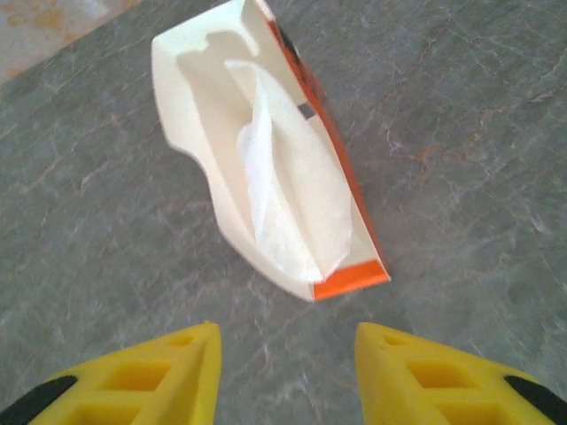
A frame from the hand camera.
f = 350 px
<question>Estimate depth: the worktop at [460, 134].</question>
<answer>about 23.7cm</answer>
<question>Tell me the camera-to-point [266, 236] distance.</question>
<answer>about 16.8cm</answer>
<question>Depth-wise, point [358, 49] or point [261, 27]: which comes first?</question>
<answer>point [261, 27]</answer>
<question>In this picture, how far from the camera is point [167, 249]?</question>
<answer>about 27.3cm</answer>
